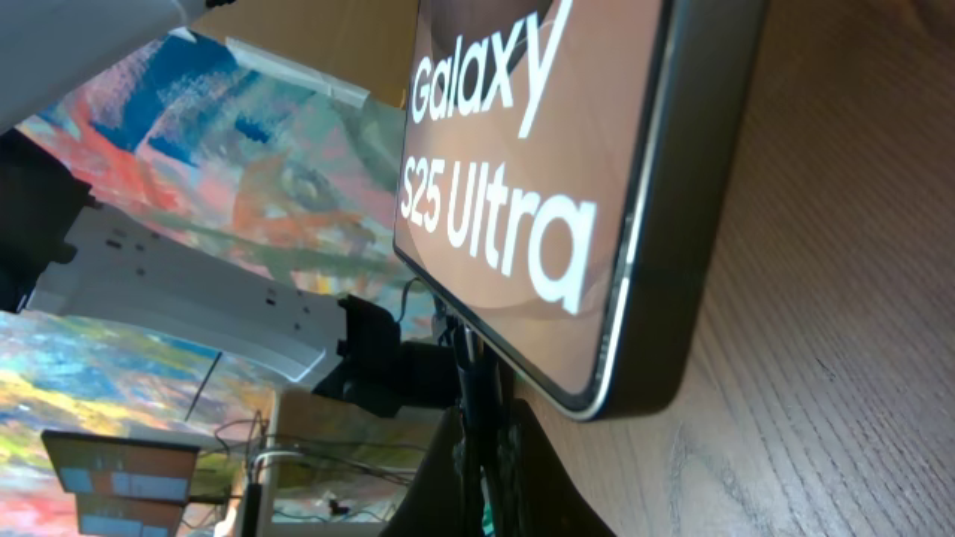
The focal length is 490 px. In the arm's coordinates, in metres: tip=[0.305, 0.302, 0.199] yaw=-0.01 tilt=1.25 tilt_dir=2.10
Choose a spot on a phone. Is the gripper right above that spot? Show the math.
Phone: at (552, 179)
Where the gripper would land: (918, 499)
Gap right in the image: about 0.057 m (as if seen from straight overhead; perspective puts the point's pixel left of the landing spot)
Gap up in the image: about 0.014 m
Image right, in the arm's axes = (cos(yaw), sin(yaw)) = (cos(-0.01), sin(-0.01)) = (1.000, -0.010)
Image up, in the arm's axes = (-sin(yaw), cos(yaw)) = (0.010, 1.000)
Move = gap right * image right + gap up * image up = 0.057 * (1.000, -0.010) + 0.014 * (0.010, 1.000) = (0.057, 0.013) m
New position = tip + move = (0.305, 0.302) + (0.057, 0.013) = (0.362, 0.315) m
Length of the move = sqrt(0.057^2 + 0.013^2) = 0.058 m
Lined up (within 0.02 m)? 0.058 >= 0.02, so no
